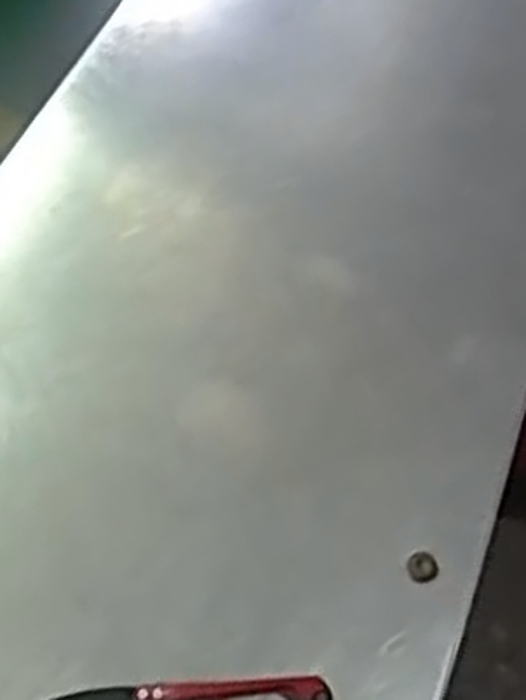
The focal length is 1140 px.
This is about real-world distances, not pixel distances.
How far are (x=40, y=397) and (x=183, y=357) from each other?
60 mm

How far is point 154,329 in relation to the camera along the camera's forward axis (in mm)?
497

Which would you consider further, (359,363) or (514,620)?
(514,620)

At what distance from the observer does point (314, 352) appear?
495 millimetres

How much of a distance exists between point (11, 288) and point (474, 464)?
0.211 metres

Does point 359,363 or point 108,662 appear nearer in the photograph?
point 108,662

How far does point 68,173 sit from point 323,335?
0.145 meters

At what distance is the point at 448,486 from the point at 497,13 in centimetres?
27.7

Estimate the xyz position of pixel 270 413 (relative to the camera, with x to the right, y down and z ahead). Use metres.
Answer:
(0.003, 0.025, 0.481)

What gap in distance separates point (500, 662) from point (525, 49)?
754 millimetres

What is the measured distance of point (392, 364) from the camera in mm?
492

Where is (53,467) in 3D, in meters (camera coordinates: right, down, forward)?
(-0.083, 0.045, 0.468)

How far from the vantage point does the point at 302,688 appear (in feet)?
1.412

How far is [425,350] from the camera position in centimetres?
49.9

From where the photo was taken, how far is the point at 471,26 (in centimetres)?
60.0

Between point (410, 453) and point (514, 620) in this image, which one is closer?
point (410, 453)

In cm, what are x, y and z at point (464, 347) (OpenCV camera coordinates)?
(8.9, -0.1, 50.5)

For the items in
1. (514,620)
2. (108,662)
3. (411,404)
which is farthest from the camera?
(514,620)

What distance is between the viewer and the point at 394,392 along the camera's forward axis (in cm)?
48.6

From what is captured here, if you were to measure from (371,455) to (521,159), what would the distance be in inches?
7.11

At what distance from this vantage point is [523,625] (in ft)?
3.921

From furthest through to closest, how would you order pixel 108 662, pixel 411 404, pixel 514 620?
pixel 514 620
pixel 411 404
pixel 108 662

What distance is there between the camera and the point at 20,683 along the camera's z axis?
432 millimetres
